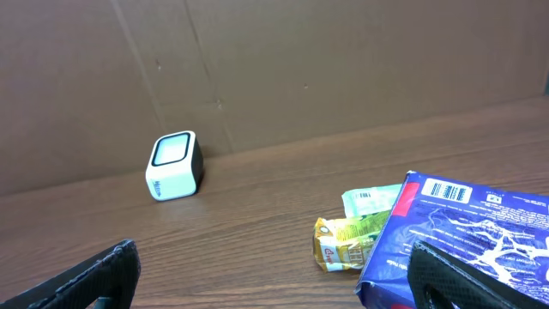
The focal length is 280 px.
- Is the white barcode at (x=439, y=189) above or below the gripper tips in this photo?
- In the photo, the white barcode at (x=439, y=189) is above the gripper tips.
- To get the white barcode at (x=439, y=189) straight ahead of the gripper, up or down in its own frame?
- You'd move down.
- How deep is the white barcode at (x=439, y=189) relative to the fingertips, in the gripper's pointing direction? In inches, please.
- 4.7in in the pointing direction.
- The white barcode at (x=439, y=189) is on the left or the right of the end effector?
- Right, I think.
